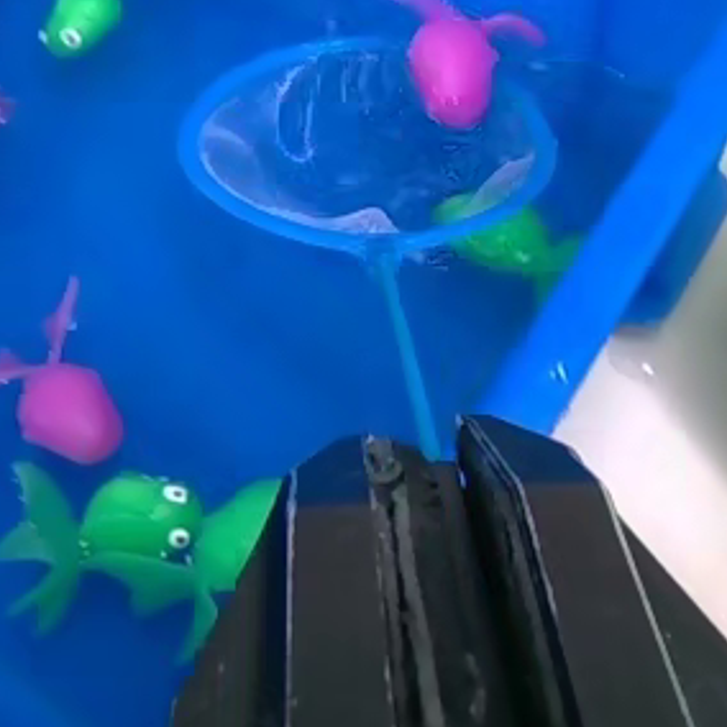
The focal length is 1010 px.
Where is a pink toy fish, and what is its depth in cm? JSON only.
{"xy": [451, 57], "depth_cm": 20.4}
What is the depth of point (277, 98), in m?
0.217
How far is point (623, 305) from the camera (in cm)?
14.7
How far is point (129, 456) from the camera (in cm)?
19.8
